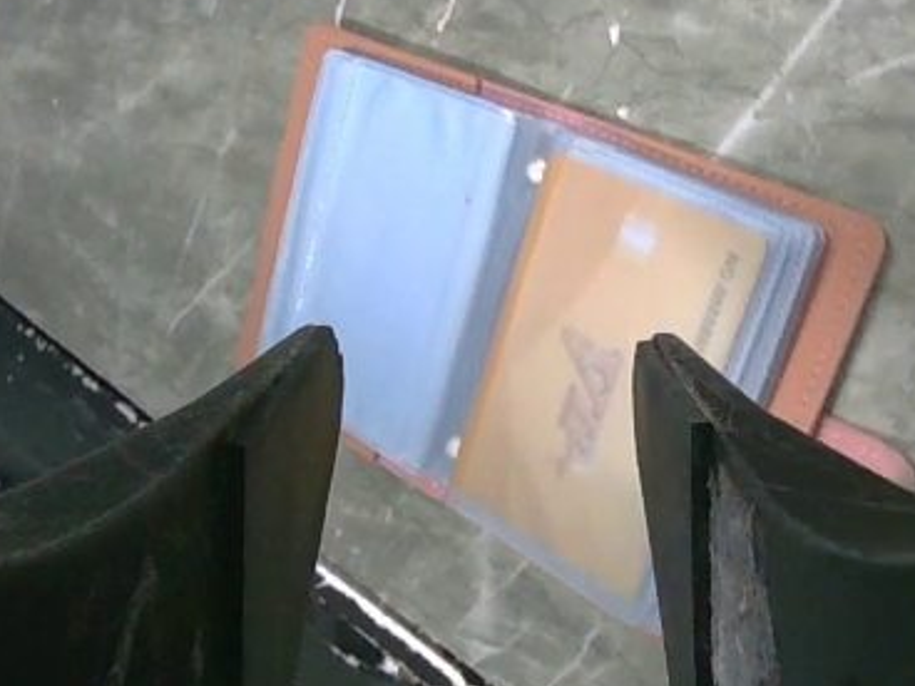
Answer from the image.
Question: distance from camera to the card holder at <491, 239>, in cm? Return JSON.
Answer: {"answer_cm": 22.9}

